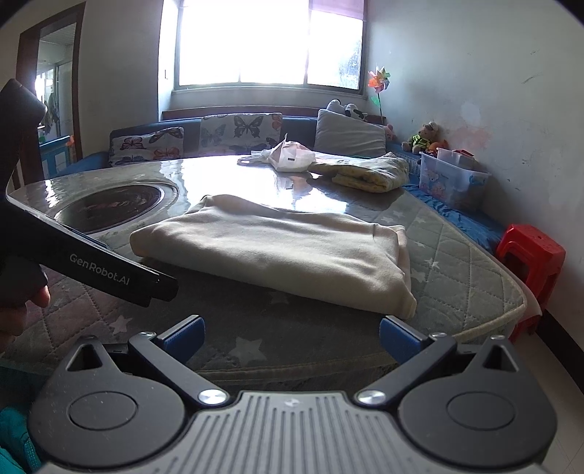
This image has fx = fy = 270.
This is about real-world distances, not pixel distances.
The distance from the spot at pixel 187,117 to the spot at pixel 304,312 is 240 cm.
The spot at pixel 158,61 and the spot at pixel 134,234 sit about 222 cm from each other.
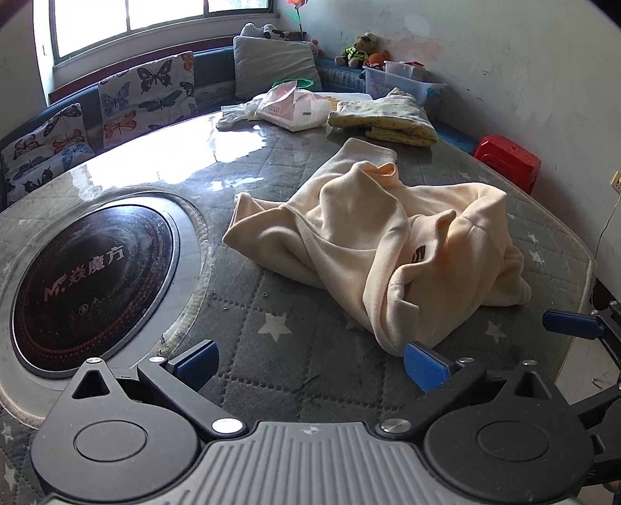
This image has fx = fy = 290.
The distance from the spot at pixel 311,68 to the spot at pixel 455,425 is 215 cm.
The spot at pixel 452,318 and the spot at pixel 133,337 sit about 25 cm from each other.
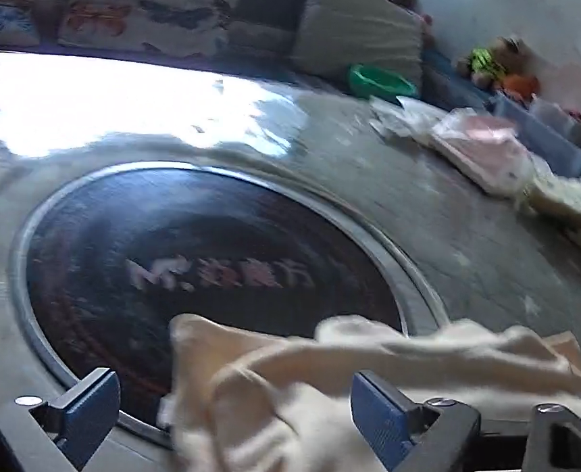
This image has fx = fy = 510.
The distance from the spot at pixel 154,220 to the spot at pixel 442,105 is 195 cm.
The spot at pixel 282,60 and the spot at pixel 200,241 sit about 178 cm from each other.
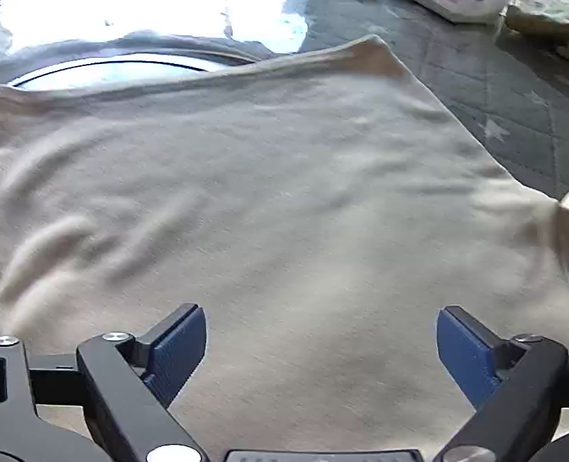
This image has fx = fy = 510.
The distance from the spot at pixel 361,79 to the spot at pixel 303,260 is 17 cm.
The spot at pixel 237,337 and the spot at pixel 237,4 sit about 35 cm from each other.
